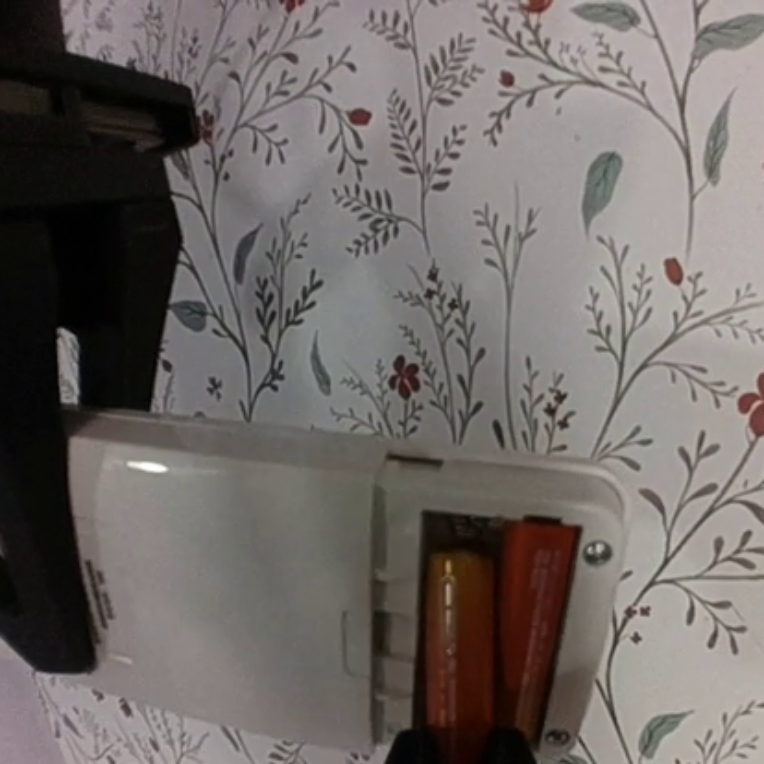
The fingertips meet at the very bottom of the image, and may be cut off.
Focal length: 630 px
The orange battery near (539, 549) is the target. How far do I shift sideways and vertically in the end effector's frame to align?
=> It's 11 mm right and 38 mm up.
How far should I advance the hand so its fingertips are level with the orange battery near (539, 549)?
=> 7 mm ahead.
